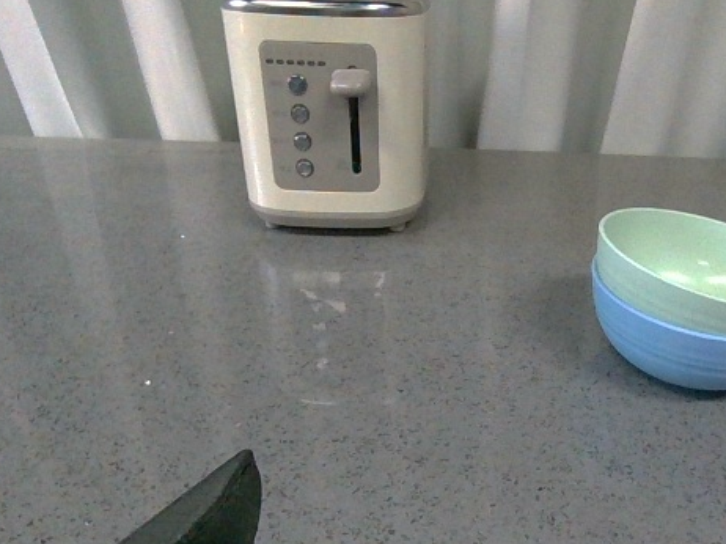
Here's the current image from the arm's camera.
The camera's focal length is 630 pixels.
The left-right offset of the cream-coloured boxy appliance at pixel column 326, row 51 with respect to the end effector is 102 mm to the left.
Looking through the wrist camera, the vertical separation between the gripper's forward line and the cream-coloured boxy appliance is 26 mm up.
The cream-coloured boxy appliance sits 450 mm from the camera.
